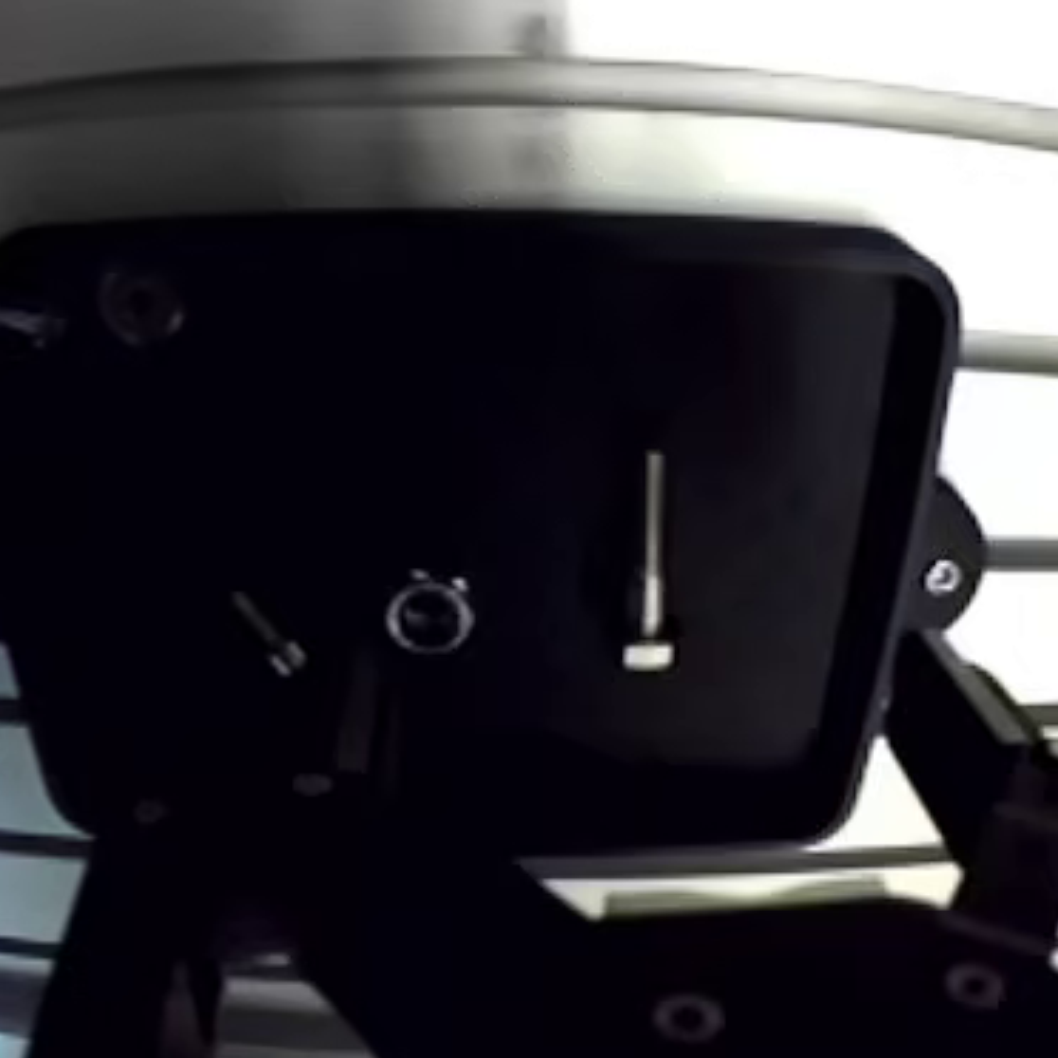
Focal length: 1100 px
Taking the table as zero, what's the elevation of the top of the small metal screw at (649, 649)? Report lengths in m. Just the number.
0.022
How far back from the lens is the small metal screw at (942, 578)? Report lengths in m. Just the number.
0.228
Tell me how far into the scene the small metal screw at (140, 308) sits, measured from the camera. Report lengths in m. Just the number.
0.206
